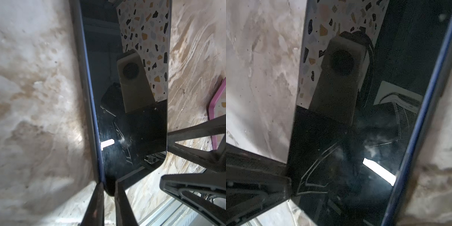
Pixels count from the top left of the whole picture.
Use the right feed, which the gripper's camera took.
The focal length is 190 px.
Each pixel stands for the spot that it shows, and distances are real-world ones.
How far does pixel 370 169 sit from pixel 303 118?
5.1cm

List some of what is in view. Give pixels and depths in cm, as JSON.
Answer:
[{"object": "phone", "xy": [353, 168], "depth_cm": 9.9}]

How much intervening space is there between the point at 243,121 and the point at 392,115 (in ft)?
0.536

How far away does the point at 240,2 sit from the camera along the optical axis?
17.5cm

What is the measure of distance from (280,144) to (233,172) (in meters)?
0.055

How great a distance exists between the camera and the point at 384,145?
0.088 metres

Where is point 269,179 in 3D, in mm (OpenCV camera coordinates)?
(-40, 36, 112)

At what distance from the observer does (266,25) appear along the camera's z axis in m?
0.153

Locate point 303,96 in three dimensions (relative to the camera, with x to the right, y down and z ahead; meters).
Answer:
(-0.022, -0.009, 0.120)

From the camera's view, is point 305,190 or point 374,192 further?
point 305,190

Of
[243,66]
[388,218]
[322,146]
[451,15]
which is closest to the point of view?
[451,15]

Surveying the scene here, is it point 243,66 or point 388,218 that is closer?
point 388,218

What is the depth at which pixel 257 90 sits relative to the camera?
173mm

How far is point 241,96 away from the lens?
193 millimetres

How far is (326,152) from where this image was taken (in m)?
0.111

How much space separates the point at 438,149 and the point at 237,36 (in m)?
0.186

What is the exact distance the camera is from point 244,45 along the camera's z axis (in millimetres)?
179

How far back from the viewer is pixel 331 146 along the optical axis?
0.108m
